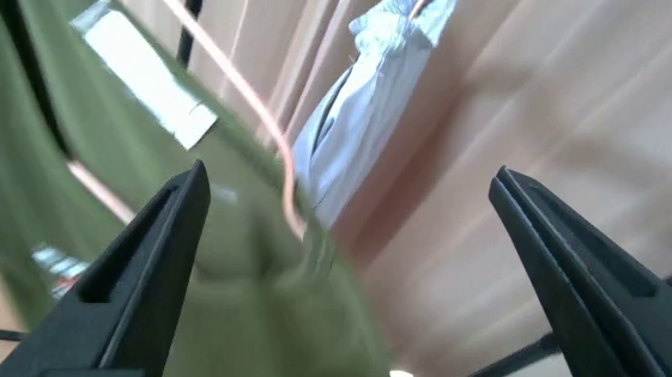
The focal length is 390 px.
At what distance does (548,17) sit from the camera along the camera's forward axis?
50.3 centimetres

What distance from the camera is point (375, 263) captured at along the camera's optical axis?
0.951 meters

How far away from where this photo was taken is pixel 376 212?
85.9 cm

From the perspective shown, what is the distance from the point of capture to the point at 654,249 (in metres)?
0.585

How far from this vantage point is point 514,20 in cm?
52.4

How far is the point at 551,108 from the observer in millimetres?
557

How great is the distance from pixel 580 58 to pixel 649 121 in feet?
0.386

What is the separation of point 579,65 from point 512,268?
0.384 m

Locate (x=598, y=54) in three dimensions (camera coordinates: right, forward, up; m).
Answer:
(0.327, 0.496, 0.167)

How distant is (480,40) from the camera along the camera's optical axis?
1.835ft

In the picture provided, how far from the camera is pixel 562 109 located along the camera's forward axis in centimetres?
55.0

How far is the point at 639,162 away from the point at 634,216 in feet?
0.294

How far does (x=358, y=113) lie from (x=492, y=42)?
327mm

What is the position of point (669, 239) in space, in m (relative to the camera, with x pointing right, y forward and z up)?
(0.479, 0.568, -0.074)

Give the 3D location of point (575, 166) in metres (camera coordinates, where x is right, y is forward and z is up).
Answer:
(0.352, 0.582, 0.032)

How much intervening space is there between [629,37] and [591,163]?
17.3 centimetres

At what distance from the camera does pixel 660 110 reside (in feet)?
1.612

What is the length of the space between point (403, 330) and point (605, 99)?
0.737 meters
